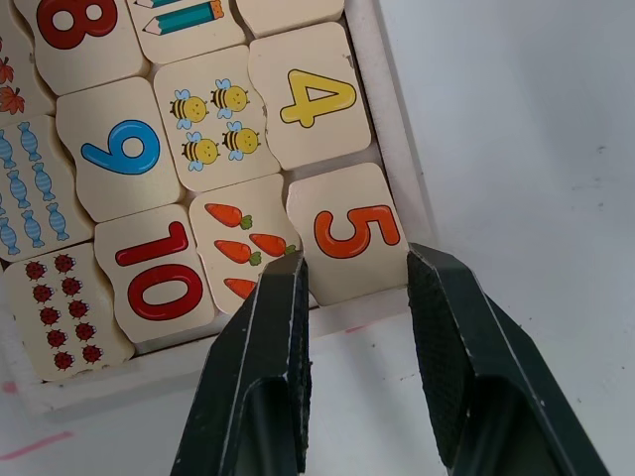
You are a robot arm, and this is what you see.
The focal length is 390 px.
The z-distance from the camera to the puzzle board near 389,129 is 10.8 cm.
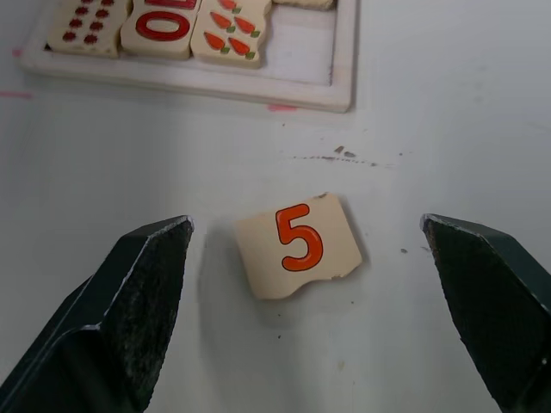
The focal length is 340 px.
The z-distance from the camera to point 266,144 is 12.3 cm.
